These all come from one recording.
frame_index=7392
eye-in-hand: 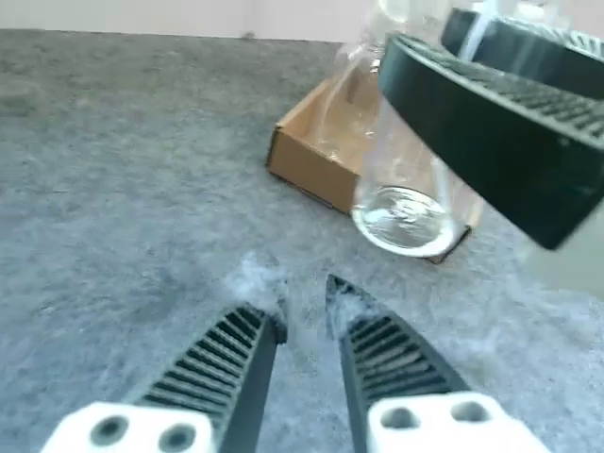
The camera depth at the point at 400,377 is 9.1 cm.
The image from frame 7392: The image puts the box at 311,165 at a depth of 30.0 cm.
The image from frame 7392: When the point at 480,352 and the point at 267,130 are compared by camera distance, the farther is the point at 267,130.
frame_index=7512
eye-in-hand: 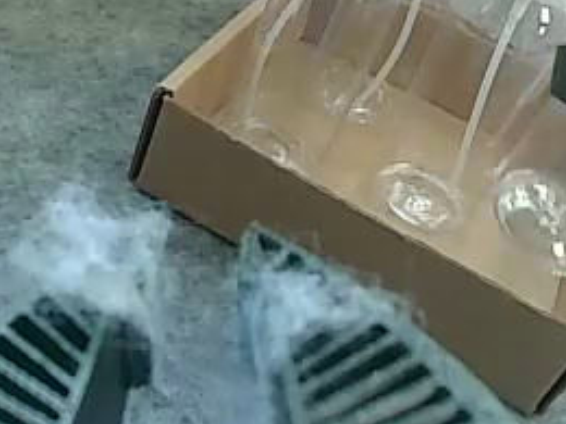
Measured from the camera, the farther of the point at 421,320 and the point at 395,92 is the point at 395,92.
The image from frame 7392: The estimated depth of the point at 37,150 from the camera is 28.9 cm.
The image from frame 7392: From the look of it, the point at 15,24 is 36.5 cm from the camera.
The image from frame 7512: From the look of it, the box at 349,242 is 30.4 cm from the camera.
